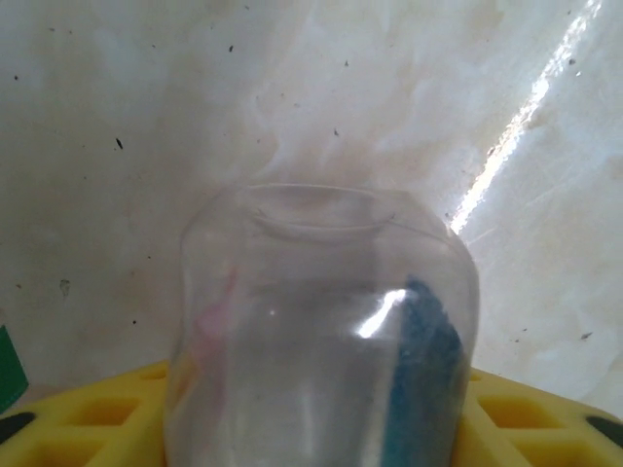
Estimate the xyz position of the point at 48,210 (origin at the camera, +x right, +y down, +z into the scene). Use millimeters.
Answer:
(-74, -7, 109)

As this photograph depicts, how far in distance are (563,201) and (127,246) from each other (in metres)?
0.120

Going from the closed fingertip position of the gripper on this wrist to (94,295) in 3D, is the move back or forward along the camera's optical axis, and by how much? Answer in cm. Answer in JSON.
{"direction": "forward", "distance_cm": 2.2}

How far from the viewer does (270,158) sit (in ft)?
0.330

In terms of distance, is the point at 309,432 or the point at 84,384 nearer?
the point at 309,432

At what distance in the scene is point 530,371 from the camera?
114 mm

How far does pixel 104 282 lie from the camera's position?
114mm

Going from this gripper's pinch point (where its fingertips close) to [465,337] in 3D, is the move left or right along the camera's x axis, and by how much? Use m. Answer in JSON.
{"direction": "right", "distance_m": 0.046}

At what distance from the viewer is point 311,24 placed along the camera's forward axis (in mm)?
91

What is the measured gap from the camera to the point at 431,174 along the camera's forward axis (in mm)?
99

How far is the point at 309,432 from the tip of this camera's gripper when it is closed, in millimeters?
42

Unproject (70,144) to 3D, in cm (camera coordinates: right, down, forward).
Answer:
(-6.3, -2.5, 10.3)

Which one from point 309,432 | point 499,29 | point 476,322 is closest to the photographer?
point 309,432

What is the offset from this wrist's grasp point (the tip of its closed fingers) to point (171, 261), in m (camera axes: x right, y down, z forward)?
(-0.039, -0.027, 0.017)

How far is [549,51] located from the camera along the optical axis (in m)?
0.089

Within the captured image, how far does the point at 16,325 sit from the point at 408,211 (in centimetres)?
12.6

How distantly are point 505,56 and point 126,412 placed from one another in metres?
0.113

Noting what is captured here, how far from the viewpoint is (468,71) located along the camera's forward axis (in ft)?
0.301

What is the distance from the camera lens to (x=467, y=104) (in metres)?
0.094

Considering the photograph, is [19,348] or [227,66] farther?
[19,348]

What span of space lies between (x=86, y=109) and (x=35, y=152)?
0.065ft

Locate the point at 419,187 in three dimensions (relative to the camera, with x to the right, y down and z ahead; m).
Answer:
(0.030, -0.013, 0.100)

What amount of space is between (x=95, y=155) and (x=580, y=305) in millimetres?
141

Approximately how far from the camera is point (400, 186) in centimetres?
10.1

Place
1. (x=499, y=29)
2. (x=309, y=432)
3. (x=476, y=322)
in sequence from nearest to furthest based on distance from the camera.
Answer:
(x=309, y=432)
(x=499, y=29)
(x=476, y=322)

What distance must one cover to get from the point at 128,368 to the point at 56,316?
27 mm
